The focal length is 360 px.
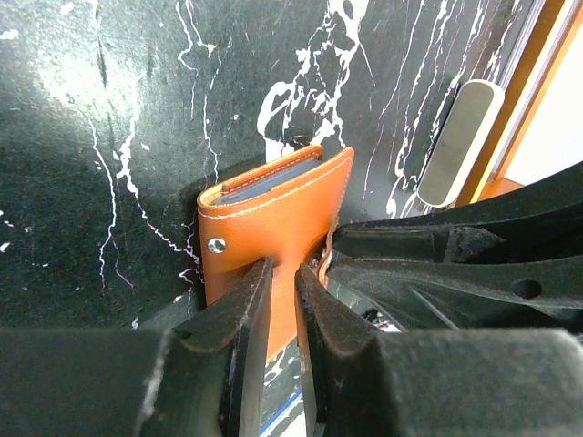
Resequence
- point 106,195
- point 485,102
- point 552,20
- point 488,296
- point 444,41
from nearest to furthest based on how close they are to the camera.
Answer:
point 106,195 → point 488,296 → point 444,41 → point 485,102 → point 552,20

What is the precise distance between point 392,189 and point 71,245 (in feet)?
0.739

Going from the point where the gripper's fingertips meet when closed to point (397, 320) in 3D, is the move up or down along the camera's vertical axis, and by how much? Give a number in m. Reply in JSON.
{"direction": "down", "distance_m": 0.030}

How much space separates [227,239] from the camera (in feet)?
0.407

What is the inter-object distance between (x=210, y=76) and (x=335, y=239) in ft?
0.343

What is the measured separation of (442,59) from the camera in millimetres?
228

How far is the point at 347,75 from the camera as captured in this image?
15.7 cm

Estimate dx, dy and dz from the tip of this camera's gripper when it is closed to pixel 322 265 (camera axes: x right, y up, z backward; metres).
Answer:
(0.020, -0.002, -0.023)

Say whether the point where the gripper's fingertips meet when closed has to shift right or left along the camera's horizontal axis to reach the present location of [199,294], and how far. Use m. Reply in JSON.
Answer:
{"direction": "left", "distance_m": 0.034}

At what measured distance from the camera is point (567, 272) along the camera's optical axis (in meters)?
0.127

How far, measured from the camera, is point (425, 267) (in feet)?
0.499

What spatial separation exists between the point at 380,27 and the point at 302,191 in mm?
86

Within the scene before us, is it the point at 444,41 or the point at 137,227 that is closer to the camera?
the point at 137,227

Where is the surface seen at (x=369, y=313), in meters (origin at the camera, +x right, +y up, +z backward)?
(0.092, -0.101, -0.391)

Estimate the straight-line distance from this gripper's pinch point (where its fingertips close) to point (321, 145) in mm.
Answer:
60

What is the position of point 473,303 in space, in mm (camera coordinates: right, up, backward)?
(82, -36, -154)

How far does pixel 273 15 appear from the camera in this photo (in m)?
0.111

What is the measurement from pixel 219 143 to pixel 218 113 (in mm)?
10

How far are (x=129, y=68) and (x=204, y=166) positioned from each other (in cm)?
3.9

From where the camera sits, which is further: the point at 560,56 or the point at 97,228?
the point at 560,56

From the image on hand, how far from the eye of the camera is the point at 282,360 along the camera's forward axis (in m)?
0.263

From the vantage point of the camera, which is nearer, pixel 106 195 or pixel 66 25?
pixel 66 25

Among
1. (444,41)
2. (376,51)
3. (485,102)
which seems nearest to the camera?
(376,51)

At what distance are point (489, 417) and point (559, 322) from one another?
14.1 centimetres

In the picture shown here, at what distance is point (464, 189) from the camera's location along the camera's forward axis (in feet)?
1.381

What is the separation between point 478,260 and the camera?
16.8 cm

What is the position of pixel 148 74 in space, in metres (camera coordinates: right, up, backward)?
(-0.035, 0.037, -0.090)
